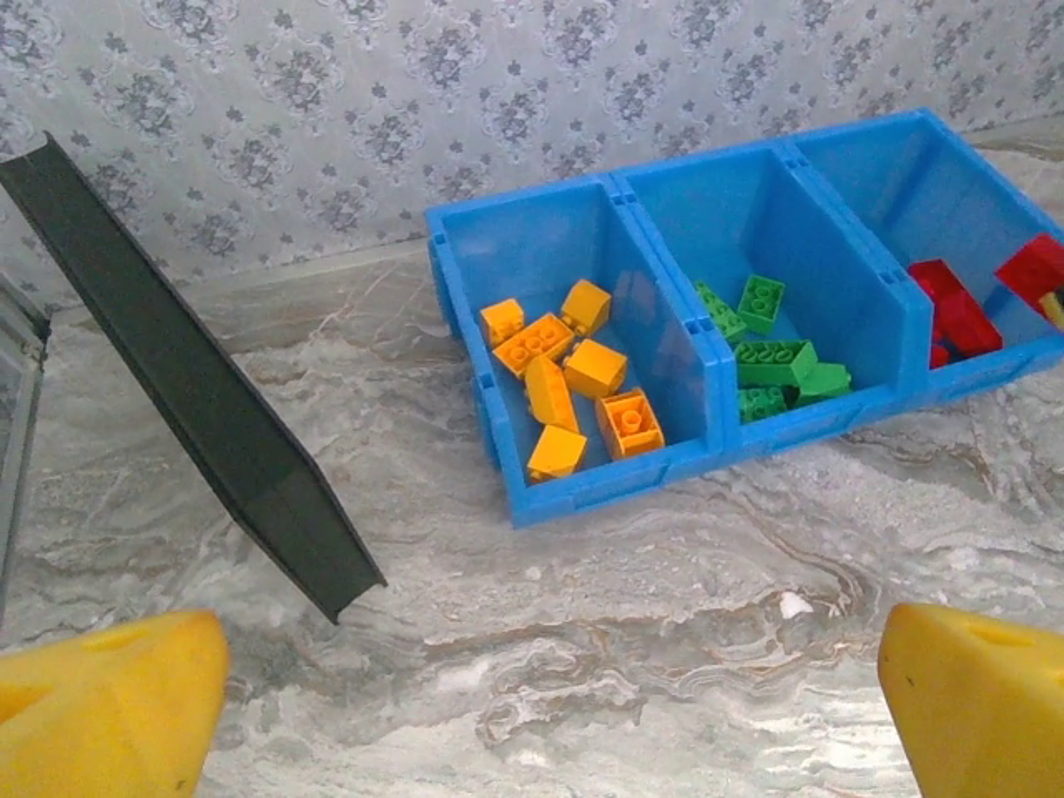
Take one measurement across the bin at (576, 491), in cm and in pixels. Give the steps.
Real size ≈ 24.8 cm
Opposite edges: (718, 149), (801, 444)
Apparent size = sqrt((801 - 718)^2 + (444 - 149)^2) = 306 px
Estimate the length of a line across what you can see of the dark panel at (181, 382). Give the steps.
Real size ≈ 4.2 cm
Opposite edges: (154, 403), (223, 351)
Apparent size = sqrt((223 - 154)^2 + (403 - 351)^2) = 86 px
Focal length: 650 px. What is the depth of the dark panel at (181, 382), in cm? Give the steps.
Distance from the camera = focal length * real size / apparent size = 650 * 4.2 / 86 = 31.7 cm
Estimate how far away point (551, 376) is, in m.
0.516
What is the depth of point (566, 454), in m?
0.472
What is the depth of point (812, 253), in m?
0.527
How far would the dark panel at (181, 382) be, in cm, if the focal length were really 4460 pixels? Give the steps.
Distance from the camera = focal length * real size / apparent size = 4460 * 4.2 / 86 = 217.8 cm
